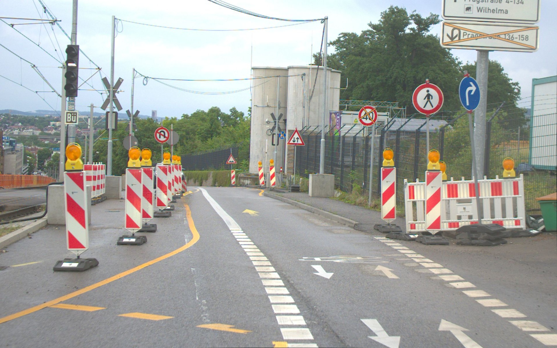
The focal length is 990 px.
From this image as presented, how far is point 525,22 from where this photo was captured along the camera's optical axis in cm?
1889

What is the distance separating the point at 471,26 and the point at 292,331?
1159 cm

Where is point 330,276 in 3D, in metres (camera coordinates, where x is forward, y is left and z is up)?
(12.42, -0.67, -1.31)

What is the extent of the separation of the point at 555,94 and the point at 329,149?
14.1m

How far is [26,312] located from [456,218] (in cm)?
1089

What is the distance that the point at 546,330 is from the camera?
8.76 m

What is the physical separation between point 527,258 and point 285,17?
19.2 metres

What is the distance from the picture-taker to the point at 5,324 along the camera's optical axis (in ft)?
28.7

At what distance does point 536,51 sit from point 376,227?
207 inches

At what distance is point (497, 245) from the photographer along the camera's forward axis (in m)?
16.7

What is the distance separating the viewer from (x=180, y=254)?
14.9 meters

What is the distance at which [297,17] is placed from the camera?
33.8 meters

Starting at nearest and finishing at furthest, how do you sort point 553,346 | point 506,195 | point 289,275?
1. point 553,346
2. point 289,275
3. point 506,195

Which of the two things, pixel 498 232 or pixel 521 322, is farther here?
pixel 498 232

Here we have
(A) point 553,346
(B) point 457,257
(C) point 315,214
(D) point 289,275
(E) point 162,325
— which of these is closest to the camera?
(A) point 553,346

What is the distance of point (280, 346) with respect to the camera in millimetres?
7939

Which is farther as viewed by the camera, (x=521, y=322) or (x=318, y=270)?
(x=318, y=270)

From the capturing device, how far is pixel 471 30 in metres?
18.9

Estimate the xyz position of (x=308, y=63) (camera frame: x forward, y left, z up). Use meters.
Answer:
(72.84, -2.36, 7.78)

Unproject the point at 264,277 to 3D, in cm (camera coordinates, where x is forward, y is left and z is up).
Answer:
(1225, 15, -131)

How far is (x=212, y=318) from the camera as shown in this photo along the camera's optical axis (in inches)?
367

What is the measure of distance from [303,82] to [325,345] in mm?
65674

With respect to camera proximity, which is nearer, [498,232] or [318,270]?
[318,270]
